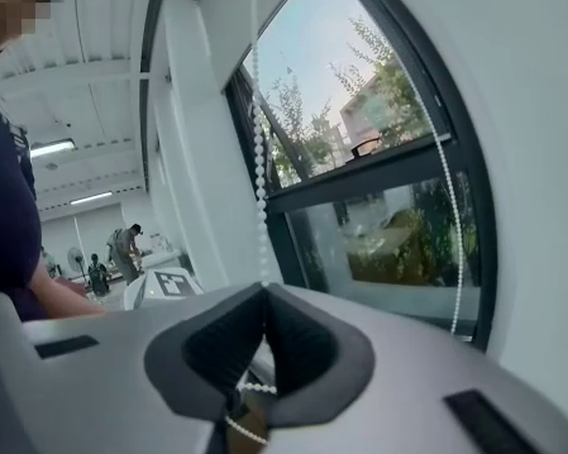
(1) Is it more than 3m from the camera to point (158,72)?
Solution: no
(2) Need depth of point (167,320) from the camera. In meters, please. Just the number.
Solution: 0.07
(3) Please determine how far apart point (200,271) and point (282,18) are. In meters, please. Just the number.
Solution: 1.73
(4) the camera and point (282,18) more than 0.4m apart?
Solution: yes
